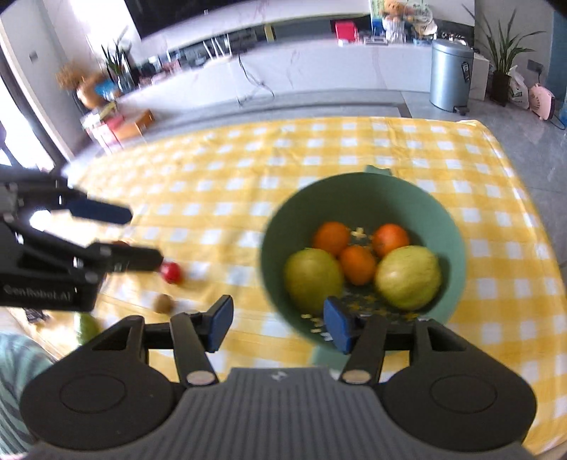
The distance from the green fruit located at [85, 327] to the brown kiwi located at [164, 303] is 14.7 cm.
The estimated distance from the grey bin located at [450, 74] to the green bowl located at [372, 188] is 134.5 cm.
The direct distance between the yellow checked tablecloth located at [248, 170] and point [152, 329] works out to 40.9 cm.
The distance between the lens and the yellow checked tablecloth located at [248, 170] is 46.2 cm.
